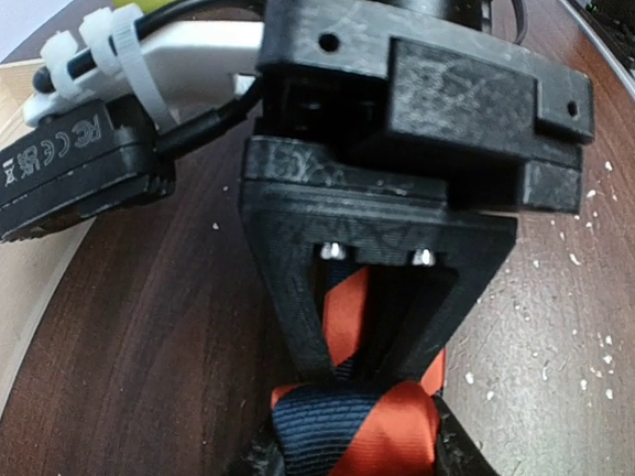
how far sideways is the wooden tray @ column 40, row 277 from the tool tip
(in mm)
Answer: 145 millimeters to the left
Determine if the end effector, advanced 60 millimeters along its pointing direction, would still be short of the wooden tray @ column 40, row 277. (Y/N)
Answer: N
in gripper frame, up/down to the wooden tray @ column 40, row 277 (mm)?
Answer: 13 millimeters up
